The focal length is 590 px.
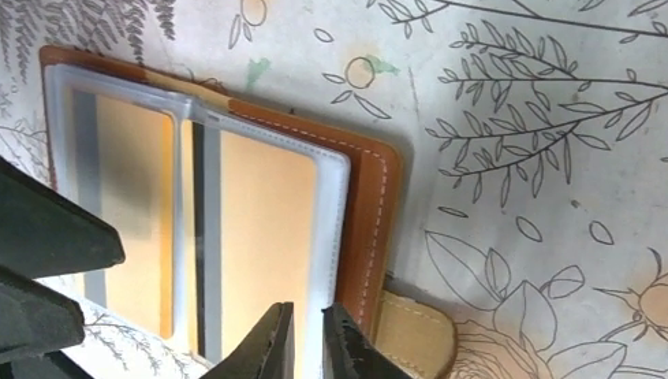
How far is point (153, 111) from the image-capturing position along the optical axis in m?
0.192

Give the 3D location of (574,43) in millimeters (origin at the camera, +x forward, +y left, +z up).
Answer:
(125, -49, 29)

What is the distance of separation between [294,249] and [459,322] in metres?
0.050

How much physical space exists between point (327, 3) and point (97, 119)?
0.099 metres

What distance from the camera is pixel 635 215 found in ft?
0.409

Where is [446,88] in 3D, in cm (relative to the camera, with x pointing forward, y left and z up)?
(14.3, -2.6, 2.3)

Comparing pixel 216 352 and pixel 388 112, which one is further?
pixel 216 352

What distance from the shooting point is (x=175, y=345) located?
0.216m

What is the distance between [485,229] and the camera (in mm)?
144

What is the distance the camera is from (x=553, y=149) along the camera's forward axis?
132 millimetres

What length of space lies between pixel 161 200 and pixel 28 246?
1.79 inches

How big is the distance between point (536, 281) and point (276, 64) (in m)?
0.091

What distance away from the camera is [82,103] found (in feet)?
0.696

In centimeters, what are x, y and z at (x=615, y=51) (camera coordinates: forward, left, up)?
(12.1, -5.5, 2.7)

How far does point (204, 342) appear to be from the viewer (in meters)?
0.205

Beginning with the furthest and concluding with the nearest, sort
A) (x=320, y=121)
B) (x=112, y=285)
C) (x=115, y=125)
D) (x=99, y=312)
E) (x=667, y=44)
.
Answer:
1. (x=99, y=312)
2. (x=112, y=285)
3. (x=115, y=125)
4. (x=320, y=121)
5. (x=667, y=44)

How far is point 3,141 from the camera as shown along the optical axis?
274 mm

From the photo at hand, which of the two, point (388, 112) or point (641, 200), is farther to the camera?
point (388, 112)

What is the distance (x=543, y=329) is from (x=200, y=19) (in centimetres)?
13.1

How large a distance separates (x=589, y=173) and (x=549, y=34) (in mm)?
30

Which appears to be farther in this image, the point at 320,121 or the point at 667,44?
the point at 320,121

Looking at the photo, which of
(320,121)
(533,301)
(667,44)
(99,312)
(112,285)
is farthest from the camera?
(99,312)

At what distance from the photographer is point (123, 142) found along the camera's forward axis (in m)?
0.202
